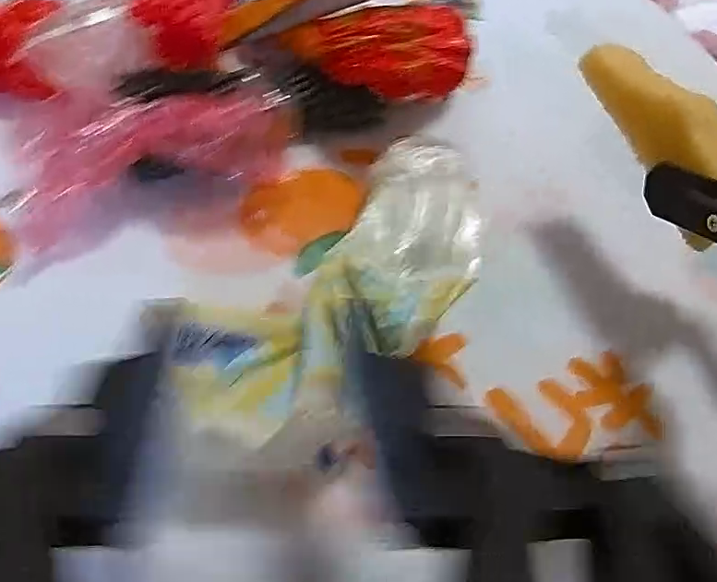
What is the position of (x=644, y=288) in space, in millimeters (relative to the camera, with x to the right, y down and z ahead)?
(126, 4, 229)

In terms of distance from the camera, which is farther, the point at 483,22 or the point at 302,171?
the point at 483,22

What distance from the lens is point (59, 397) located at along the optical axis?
0.161m

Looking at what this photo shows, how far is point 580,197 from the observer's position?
26.1cm

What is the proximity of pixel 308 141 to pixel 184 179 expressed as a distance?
0.204ft

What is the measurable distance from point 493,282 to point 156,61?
0.546 ft

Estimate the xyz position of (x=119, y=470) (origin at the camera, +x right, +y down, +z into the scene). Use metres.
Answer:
(-0.033, 0.027, 0.074)

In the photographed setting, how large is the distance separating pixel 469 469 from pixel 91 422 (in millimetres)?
57

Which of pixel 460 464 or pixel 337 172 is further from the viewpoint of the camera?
pixel 337 172

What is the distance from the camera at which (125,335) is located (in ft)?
0.591

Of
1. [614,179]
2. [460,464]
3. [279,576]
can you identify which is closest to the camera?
[460,464]

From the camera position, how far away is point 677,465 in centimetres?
17.5

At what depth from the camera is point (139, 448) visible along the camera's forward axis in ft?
0.261

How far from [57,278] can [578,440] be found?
19.0 centimetres

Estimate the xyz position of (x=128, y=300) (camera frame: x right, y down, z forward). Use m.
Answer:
(-0.080, 0.005, 0.189)

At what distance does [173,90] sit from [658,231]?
9.16 inches

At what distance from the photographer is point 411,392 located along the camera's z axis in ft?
0.323

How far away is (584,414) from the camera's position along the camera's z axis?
18.7 centimetres

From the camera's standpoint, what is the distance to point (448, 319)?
0.210 metres

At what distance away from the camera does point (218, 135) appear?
200 millimetres

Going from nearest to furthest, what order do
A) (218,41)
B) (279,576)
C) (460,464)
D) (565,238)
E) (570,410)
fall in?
(460,464) → (279,576) → (570,410) → (218,41) → (565,238)

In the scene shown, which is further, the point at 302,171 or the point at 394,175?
the point at 302,171

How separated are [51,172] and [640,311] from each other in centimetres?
24.2
